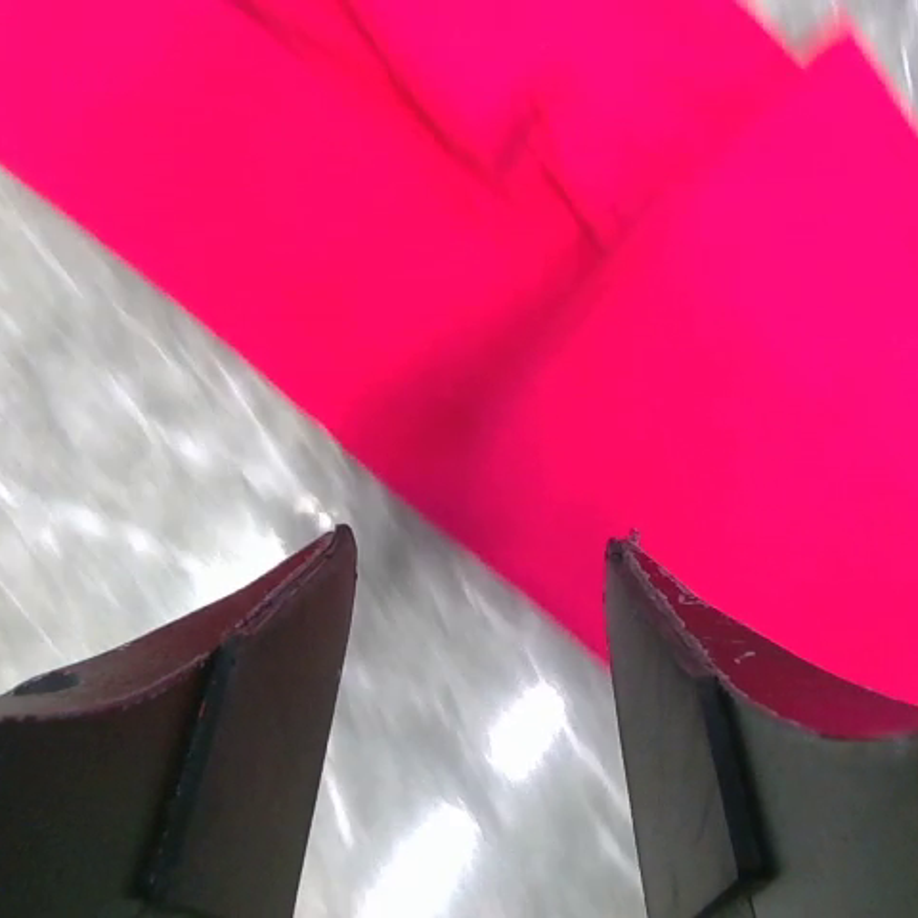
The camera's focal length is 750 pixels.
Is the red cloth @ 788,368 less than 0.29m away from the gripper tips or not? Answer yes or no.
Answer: Yes.
